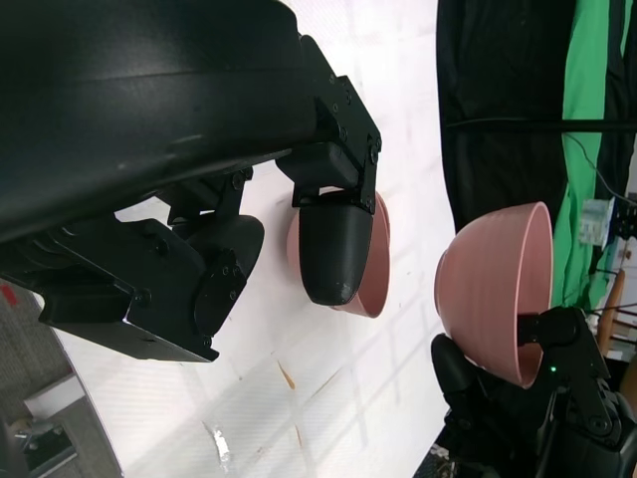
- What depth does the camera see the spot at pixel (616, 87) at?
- 0.946 meters
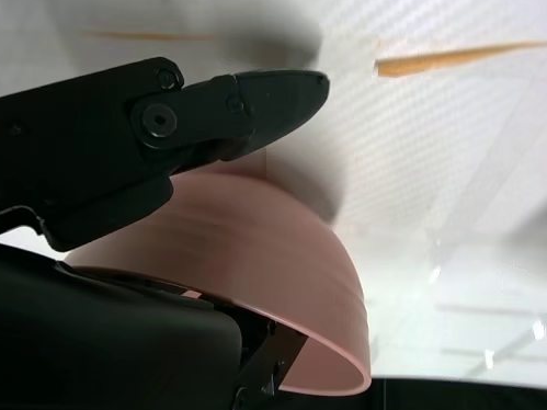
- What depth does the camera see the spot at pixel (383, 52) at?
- 0.130 meters
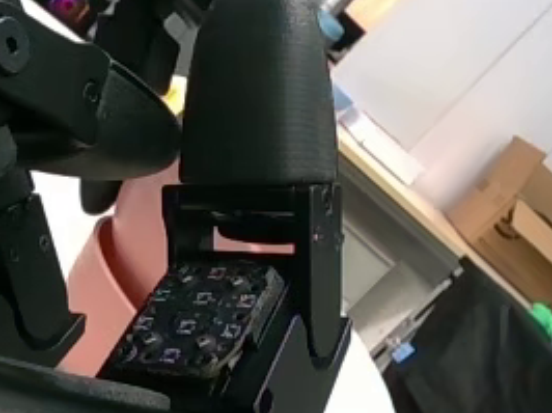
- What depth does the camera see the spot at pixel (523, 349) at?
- 1.031 meters
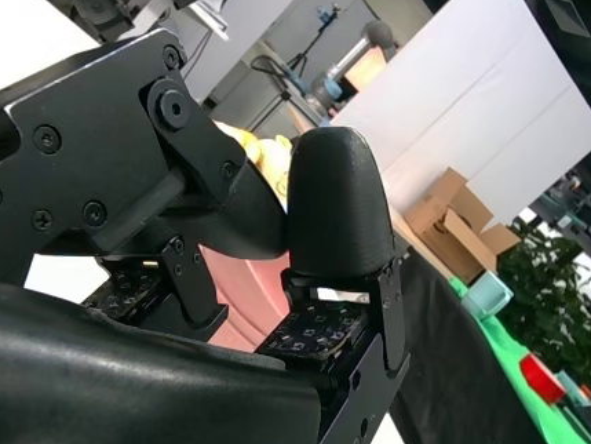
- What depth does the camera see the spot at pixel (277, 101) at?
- 2.145 meters
